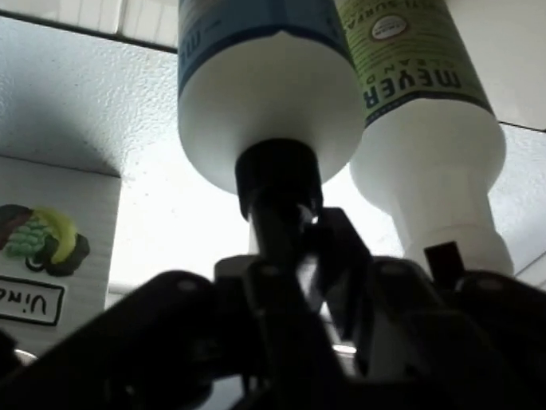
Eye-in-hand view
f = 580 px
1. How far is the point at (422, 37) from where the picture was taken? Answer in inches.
11.5 inches, roughly.
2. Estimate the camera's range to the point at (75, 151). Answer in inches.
Approximately 16.6 inches.
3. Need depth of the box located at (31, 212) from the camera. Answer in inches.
The camera is 15.8 inches from the box located at (31, 212).
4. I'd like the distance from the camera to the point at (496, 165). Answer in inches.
Estimated at 10.7 inches.
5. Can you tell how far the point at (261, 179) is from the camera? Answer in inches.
That's 6.6 inches.
